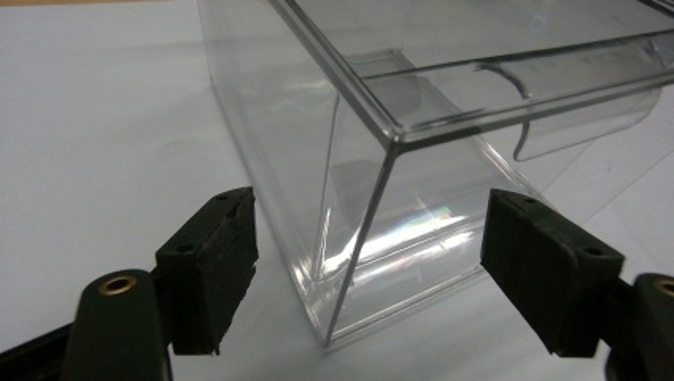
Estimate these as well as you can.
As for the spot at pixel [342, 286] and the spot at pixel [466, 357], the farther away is the spot at pixel [466, 357].
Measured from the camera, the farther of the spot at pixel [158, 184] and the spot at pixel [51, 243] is the spot at pixel [158, 184].
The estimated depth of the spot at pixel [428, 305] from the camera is 16 cm.
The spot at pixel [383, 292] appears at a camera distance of 16 cm.
